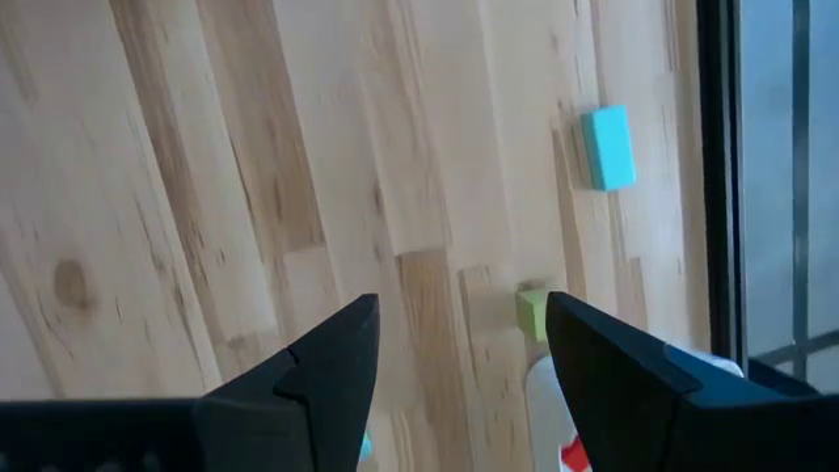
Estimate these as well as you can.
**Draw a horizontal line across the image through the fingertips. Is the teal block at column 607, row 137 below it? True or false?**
false

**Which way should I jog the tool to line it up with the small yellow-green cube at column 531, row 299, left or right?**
right

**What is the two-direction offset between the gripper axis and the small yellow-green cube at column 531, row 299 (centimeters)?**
6.9 centimeters to the right / 10.5 centimeters down

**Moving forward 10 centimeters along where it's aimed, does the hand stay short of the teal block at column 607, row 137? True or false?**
true

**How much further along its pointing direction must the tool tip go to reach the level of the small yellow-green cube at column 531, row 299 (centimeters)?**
19.5 centimeters

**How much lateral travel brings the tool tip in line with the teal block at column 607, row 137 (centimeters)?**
12.6 centimeters to the right

